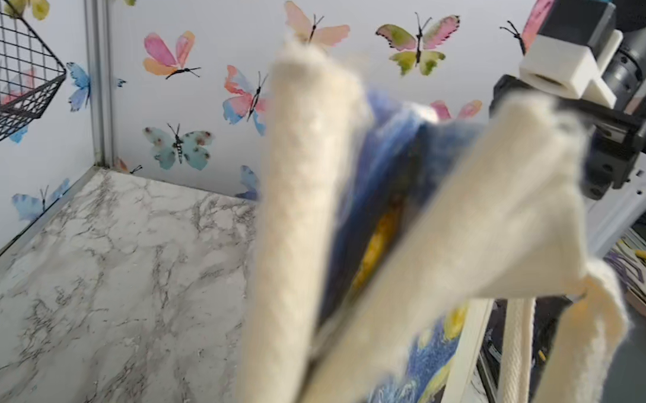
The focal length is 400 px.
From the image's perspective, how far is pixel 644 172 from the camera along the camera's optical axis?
1.581ft

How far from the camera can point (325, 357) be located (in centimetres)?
7.3

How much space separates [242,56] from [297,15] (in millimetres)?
124

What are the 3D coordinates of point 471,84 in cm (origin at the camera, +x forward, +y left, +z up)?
(73.7, -27.1, 20.5)

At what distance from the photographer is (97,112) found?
2.453 ft

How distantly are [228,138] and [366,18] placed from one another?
34.5 centimetres

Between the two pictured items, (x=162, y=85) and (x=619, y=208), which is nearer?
(x=619, y=208)

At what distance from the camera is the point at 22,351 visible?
0.482m

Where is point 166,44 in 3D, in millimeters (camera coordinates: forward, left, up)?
(697, 290, 273)

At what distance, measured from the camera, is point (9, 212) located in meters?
0.590

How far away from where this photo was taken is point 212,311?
59.7cm

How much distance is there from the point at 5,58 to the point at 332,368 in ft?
2.119

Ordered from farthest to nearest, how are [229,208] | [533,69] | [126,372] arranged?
[229,208], [126,372], [533,69]

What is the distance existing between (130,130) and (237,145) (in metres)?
0.223

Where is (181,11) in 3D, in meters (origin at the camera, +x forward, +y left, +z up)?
(0.668, 0.252, 0.318)

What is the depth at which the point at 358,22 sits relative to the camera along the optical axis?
67.8 cm

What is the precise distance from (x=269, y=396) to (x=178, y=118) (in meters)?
0.784

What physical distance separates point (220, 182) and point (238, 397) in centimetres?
81.1

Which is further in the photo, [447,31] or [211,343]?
[447,31]

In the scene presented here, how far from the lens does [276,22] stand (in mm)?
678

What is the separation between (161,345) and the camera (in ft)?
1.752

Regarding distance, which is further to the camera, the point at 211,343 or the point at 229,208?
the point at 229,208

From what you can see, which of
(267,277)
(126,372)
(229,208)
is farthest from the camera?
(229,208)
